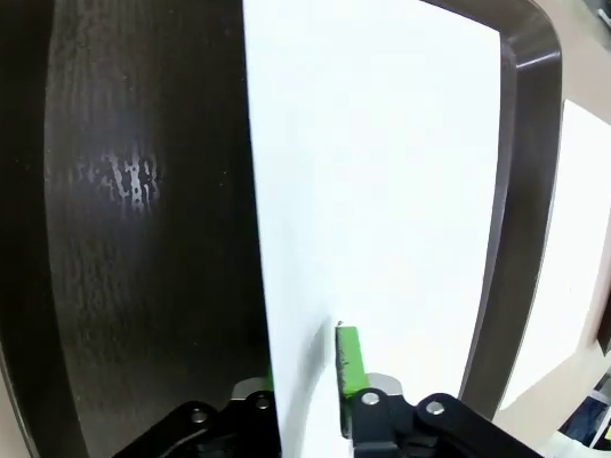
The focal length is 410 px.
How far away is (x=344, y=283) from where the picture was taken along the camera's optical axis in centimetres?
17.7

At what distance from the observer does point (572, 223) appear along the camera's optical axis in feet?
1.153

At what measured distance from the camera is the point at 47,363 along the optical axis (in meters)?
0.116

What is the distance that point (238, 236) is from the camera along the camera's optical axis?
155 millimetres

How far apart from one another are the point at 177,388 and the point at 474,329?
0.654 ft

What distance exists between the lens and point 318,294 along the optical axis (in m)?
0.162

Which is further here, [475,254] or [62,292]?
[475,254]

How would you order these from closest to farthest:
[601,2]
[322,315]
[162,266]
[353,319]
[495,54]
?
1. [162,266]
2. [322,315]
3. [353,319]
4. [495,54]
5. [601,2]

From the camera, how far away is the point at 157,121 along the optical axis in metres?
0.127

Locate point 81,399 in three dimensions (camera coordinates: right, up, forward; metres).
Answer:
(-0.085, -0.065, 0.132)

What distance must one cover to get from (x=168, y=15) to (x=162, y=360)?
126mm

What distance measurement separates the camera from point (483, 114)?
0.216 m

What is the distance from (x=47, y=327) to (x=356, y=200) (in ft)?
0.421

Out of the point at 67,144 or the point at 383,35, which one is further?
the point at 383,35

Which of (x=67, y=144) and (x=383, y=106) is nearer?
(x=67, y=144)

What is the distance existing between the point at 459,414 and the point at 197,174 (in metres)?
0.112

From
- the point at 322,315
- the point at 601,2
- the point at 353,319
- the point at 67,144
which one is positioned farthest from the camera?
the point at 601,2

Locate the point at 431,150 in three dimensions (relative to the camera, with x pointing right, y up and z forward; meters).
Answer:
(0.061, 0.038, 0.193)

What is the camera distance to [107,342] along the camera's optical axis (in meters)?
0.135

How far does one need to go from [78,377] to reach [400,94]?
0.177 m

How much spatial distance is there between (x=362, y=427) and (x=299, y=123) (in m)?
0.102

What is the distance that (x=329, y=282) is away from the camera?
16.9 centimetres

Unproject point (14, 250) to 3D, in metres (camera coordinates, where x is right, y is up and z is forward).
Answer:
(-0.084, -0.006, 0.099)
